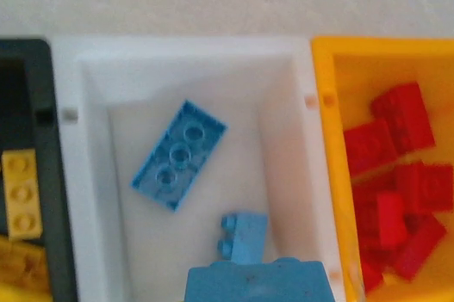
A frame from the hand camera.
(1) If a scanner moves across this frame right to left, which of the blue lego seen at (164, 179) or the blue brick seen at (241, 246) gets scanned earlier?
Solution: the blue brick
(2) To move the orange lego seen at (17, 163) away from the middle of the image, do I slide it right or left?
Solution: left
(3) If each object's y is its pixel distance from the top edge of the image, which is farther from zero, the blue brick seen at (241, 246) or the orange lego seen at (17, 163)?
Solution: the blue brick
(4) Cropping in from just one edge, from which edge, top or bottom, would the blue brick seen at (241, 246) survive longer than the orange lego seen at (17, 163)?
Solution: top
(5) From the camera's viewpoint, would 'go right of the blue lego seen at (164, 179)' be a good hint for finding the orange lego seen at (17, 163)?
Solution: no
